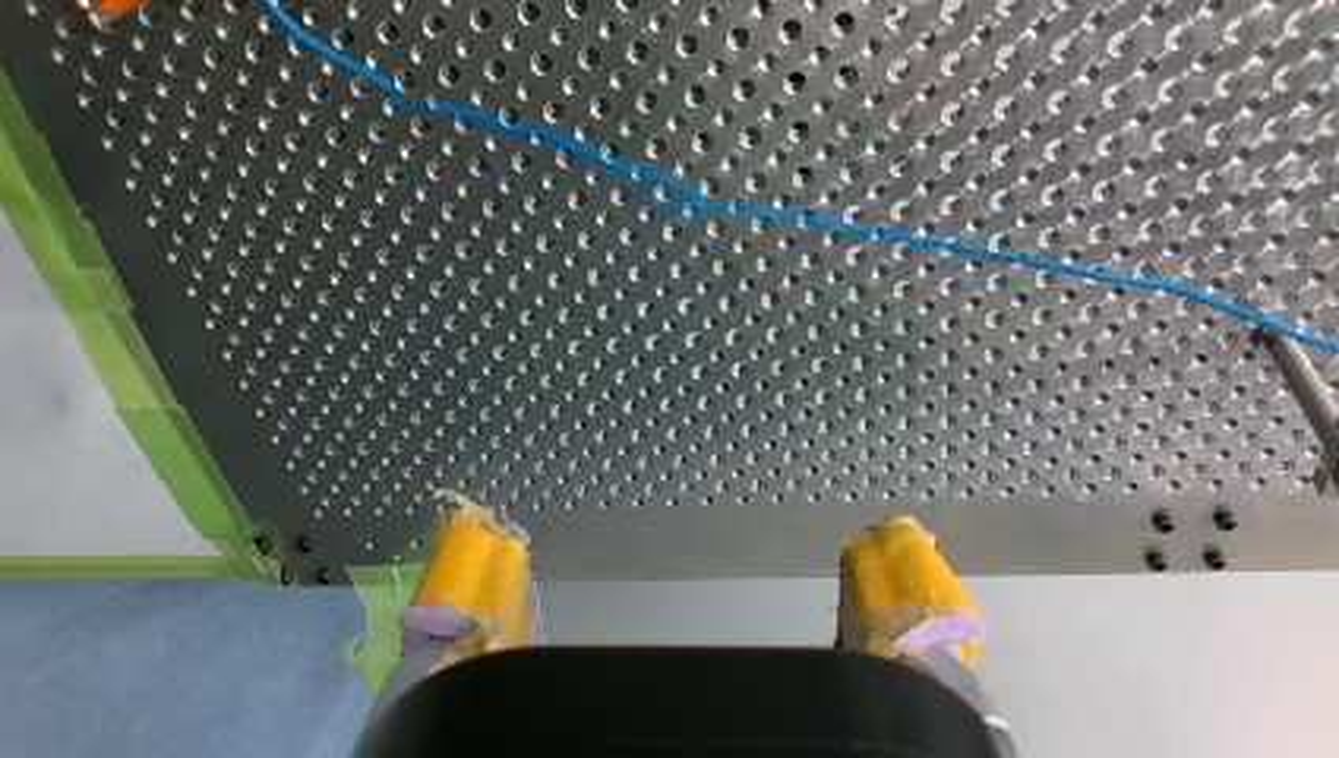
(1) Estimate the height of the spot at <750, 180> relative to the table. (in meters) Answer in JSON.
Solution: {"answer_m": 0.000}
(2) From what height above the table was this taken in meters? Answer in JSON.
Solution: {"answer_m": 0.375}
